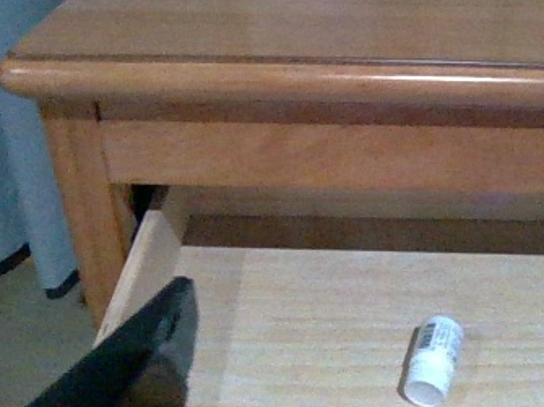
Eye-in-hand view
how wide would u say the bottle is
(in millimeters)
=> 28 mm.
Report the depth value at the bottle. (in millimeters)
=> 418 mm.
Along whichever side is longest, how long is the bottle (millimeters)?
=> 61 mm.
